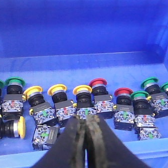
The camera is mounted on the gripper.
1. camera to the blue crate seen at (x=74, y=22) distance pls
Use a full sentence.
The camera is separated from the blue crate seen at (x=74, y=22) by 49.8 centimetres.
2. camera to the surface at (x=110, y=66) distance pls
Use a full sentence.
The camera is separated from the surface at (x=110, y=66) by 55.9 centimetres.
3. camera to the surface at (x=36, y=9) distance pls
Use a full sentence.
The camera is separated from the surface at (x=36, y=9) by 46.2 centimetres.
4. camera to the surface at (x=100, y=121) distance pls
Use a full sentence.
The camera is separated from the surface at (x=100, y=121) by 10.5 centimetres.
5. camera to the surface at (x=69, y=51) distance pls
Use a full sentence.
The camera is separated from the surface at (x=69, y=51) by 55.8 centimetres.
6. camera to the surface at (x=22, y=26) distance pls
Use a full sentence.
The camera is separated from the surface at (x=22, y=26) by 48.6 centimetres.
